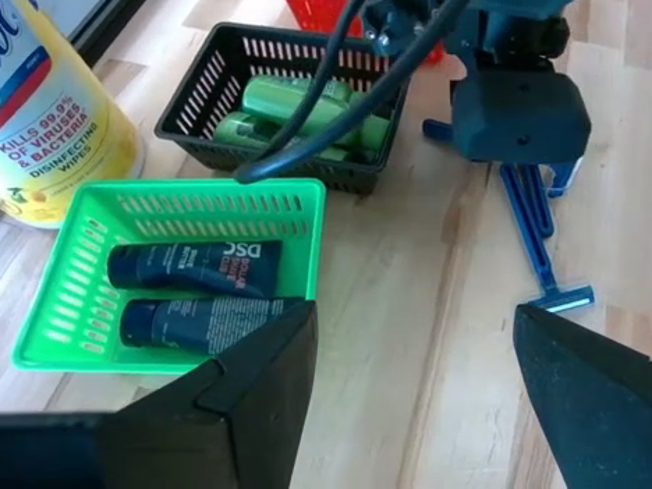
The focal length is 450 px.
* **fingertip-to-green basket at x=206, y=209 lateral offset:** 11.9 centimeters left
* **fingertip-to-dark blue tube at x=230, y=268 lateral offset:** 10.3 centimeters left
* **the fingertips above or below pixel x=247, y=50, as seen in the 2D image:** below
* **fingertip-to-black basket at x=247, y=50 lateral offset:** 11.1 centimeters left
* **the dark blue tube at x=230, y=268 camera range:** 28.5 centimeters
